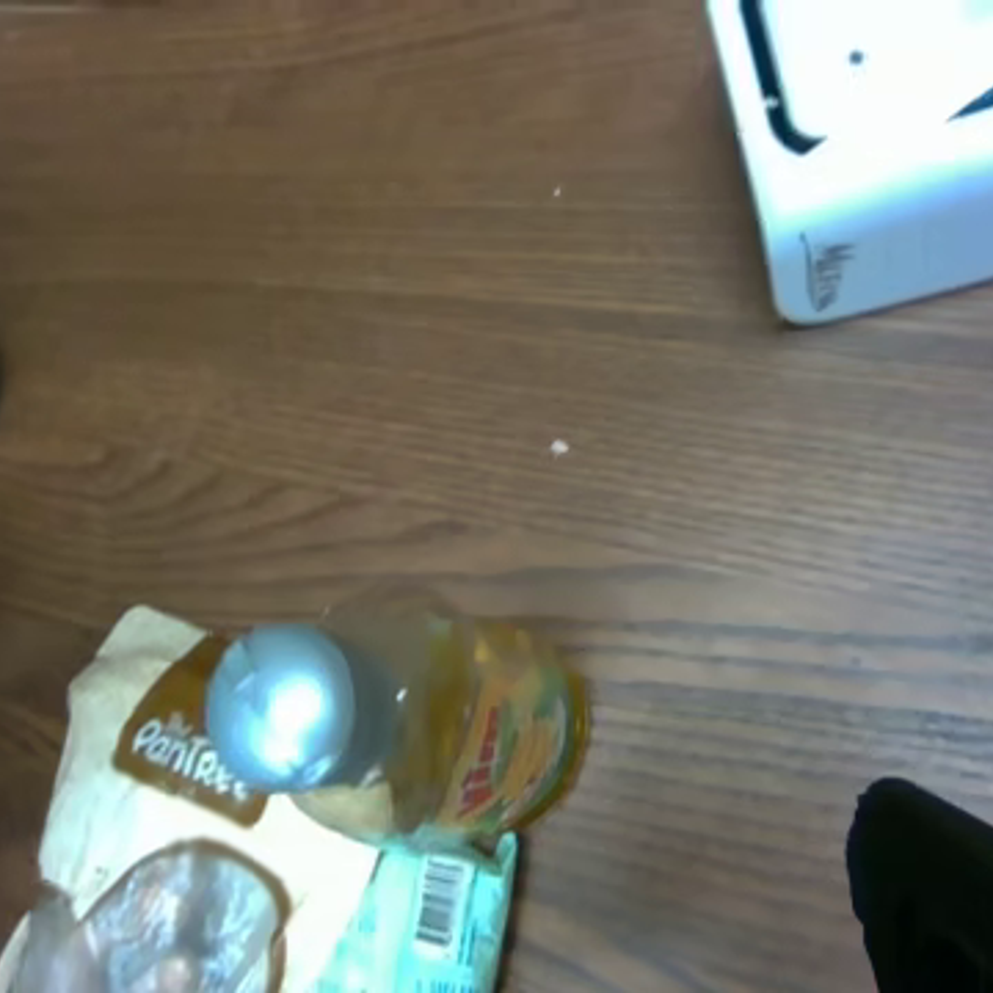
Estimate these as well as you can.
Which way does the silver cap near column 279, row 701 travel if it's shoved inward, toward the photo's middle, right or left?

Right.

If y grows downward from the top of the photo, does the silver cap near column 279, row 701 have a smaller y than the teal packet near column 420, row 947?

Yes.

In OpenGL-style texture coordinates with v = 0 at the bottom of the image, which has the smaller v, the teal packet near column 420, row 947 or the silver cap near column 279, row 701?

The teal packet.

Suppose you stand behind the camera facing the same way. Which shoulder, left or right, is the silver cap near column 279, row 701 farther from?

Right.

